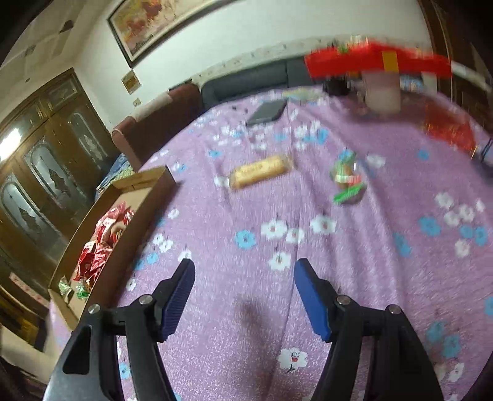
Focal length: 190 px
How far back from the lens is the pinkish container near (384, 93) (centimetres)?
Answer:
22.9 cm
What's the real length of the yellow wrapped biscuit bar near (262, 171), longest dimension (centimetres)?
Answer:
9.3 cm
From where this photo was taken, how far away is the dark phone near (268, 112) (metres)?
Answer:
0.404 m
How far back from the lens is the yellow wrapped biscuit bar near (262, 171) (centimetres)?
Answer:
23.7 cm
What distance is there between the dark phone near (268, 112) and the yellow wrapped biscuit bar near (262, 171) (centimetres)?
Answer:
25.3 cm
